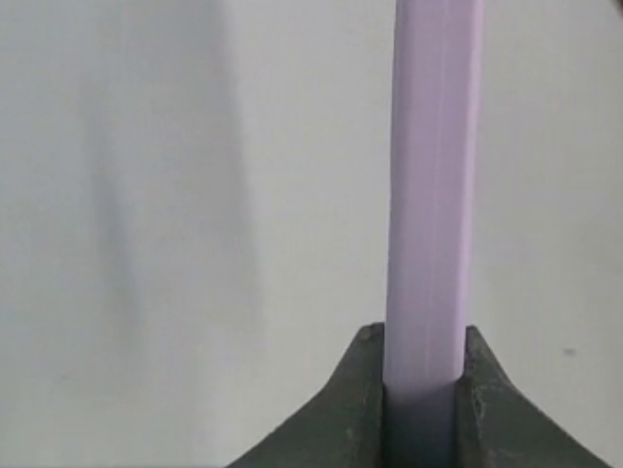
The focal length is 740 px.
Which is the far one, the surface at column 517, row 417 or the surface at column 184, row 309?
the surface at column 184, row 309
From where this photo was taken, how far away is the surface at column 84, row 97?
roughly 28 centimeters
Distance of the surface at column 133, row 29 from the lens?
roughly 29 centimeters
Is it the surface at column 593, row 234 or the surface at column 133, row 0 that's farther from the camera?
the surface at column 593, row 234
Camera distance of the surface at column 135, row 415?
roughly 26 centimeters
